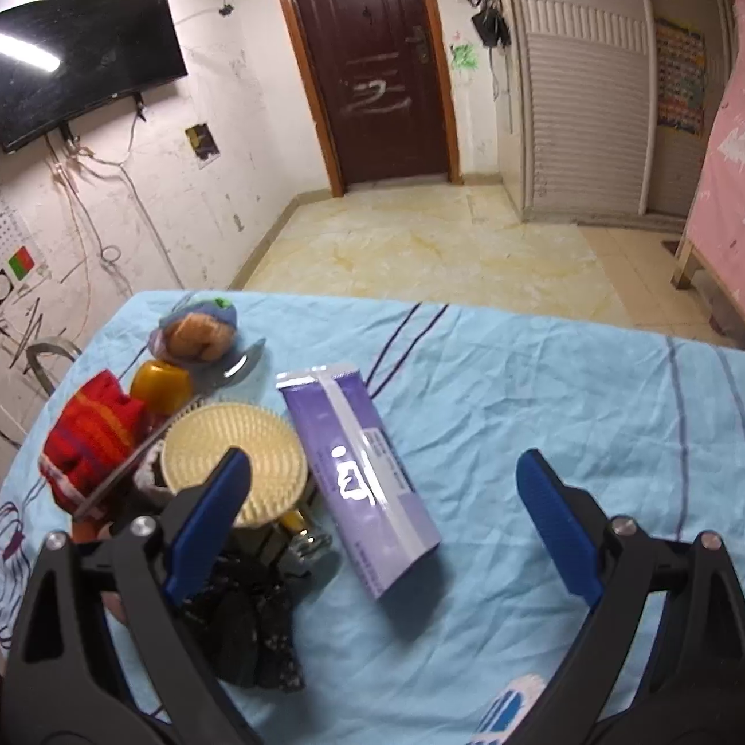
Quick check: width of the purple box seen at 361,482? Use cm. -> roughly 3.2 cm
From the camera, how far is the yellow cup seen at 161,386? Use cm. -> Around 16.8 cm.
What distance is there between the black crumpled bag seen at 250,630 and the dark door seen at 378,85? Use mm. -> 2456 mm or so.
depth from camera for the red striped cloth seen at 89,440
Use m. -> About 0.122 m from the camera.
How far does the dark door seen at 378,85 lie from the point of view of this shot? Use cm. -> Close to 172.7 cm.
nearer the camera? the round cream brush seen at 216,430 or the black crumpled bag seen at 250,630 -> Closer: the black crumpled bag
